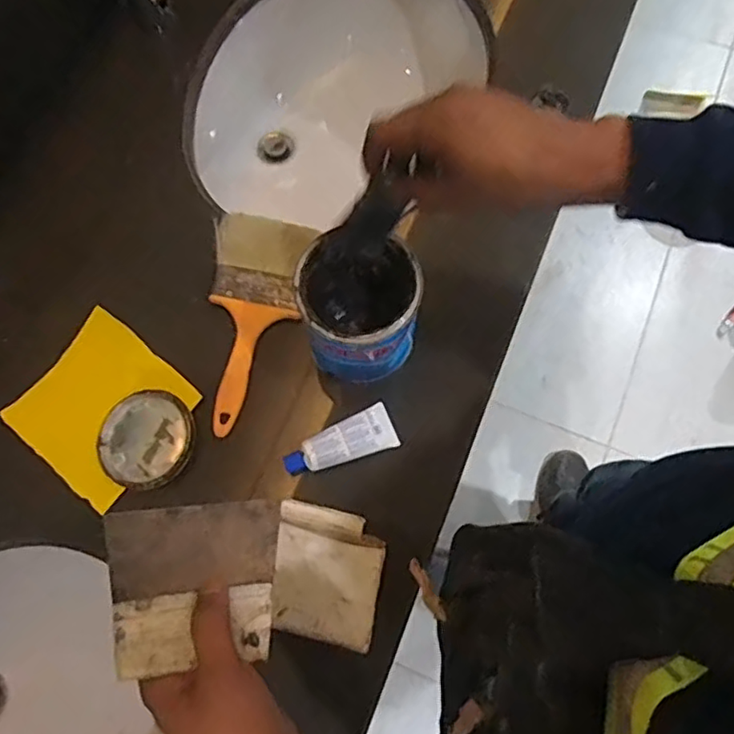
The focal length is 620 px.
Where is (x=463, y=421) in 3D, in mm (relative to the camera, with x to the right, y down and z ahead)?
(97, 54, 623)

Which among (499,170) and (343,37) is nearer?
(499,170)

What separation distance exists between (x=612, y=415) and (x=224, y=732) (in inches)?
51.86

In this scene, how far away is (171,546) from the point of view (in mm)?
386

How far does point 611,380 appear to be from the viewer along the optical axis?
58.55 inches

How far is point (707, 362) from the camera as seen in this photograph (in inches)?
58.69

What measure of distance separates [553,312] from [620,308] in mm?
170

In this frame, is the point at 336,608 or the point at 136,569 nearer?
the point at 136,569

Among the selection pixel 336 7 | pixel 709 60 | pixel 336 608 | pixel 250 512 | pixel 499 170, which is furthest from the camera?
pixel 709 60

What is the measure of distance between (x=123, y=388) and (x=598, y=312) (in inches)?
48.15

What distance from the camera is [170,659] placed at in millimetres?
354

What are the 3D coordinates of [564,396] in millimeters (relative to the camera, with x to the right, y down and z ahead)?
(471, 70, 1476)

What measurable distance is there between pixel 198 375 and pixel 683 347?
3.783 feet

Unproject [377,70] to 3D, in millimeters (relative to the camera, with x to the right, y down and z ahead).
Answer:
(16, -437, 910)

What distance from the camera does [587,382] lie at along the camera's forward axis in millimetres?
1487

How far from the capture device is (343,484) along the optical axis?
1.934 feet

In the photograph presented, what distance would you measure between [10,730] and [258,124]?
0.847 m

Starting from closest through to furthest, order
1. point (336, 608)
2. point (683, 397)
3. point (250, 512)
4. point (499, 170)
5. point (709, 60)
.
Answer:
point (499, 170) < point (250, 512) < point (336, 608) < point (683, 397) < point (709, 60)

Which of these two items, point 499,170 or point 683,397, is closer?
point 499,170

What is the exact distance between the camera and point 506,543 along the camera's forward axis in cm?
34.5

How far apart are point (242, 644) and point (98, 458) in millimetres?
308

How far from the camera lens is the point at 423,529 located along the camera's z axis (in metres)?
0.590

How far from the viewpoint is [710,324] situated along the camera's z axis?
1.504 metres
